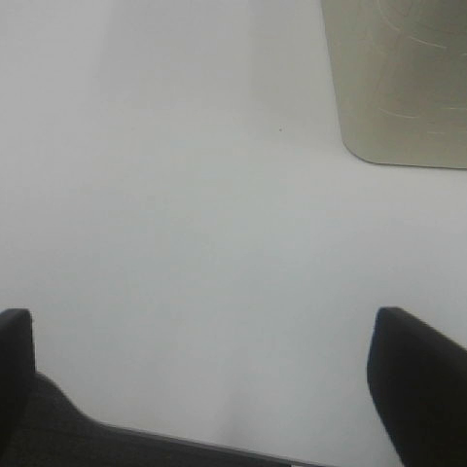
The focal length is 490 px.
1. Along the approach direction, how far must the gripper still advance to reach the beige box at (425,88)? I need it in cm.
25.4 cm.
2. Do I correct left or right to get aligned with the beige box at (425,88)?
Right.
